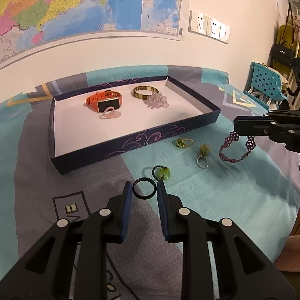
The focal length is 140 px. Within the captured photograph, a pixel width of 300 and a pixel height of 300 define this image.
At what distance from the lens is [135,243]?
0.11 m

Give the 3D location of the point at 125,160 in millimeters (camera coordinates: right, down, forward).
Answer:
(-33, 14, 183)

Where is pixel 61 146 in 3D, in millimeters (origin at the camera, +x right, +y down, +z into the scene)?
(-132, -5, 183)

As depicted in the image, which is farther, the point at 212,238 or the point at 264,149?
the point at 264,149

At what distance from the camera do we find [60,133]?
20.1cm

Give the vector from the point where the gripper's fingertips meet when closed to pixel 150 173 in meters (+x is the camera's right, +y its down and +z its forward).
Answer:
(0.008, -0.005, 0.043)

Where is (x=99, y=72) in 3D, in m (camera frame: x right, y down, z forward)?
(-0.131, -0.207, 0.319)

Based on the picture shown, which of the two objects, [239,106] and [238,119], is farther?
[239,106]

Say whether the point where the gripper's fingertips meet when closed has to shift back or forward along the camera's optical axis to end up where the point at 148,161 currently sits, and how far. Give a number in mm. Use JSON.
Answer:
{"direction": "forward", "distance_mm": 55}

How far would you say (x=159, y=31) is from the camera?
31.6cm

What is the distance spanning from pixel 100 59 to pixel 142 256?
41.4 cm

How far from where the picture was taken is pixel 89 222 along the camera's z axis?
0.216 feet

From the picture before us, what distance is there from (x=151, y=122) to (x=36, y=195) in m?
0.21

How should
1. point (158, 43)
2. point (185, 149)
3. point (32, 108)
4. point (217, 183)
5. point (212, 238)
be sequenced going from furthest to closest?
point (158, 43) > point (32, 108) > point (185, 149) > point (217, 183) > point (212, 238)

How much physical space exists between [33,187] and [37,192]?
0.49 inches

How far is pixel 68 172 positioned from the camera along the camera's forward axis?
0.16m

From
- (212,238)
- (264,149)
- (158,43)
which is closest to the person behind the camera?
(212,238)

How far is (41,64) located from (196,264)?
16.98 inches

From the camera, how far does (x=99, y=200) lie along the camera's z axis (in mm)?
141

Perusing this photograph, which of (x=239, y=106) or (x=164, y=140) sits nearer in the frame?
(x=164, y=140)

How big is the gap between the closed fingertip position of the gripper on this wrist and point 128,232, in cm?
5.0

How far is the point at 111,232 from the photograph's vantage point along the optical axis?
65 millimetres

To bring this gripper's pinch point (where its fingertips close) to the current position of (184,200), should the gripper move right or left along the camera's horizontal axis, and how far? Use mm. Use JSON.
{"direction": "right", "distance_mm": 46}

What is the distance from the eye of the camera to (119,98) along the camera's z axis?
0.25 m

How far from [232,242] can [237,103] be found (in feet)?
1.41

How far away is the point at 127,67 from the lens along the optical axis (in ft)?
1.15

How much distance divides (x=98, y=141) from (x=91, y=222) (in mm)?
148
